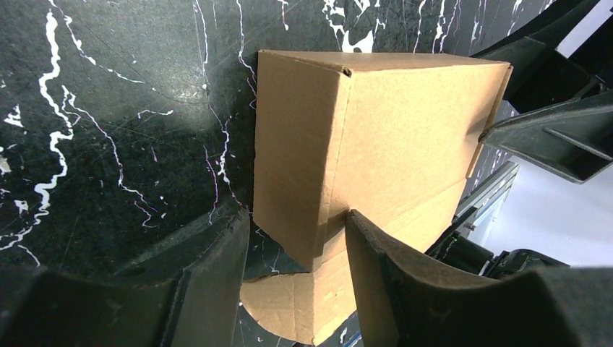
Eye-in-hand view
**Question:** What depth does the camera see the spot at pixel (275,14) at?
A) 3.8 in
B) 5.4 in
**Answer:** B

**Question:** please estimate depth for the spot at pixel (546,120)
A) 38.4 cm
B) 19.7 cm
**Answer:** B

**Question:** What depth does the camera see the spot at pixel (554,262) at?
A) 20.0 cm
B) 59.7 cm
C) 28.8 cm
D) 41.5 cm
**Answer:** D

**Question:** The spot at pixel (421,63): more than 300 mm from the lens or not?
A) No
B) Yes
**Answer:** A

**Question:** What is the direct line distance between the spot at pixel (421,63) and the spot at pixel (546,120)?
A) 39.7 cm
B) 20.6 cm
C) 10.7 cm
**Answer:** C

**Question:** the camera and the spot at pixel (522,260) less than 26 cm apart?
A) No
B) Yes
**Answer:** A

